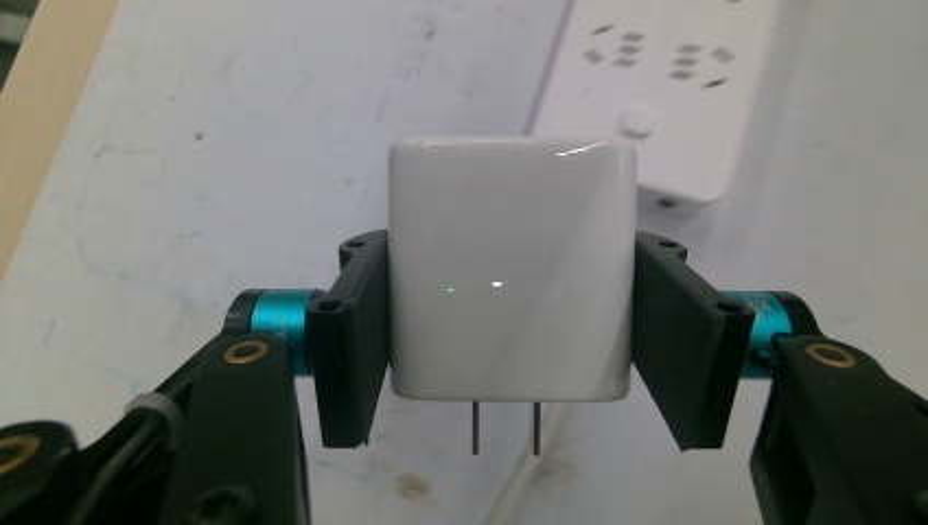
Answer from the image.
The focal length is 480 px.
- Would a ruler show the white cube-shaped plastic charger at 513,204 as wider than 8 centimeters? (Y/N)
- N
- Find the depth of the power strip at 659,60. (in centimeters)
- It's about 21.3 centimeters away.
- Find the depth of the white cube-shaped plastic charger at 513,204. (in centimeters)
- I'd say 9.0 centimeters.
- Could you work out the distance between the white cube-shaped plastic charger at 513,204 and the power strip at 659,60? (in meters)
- That's roughly 0.166 meters.
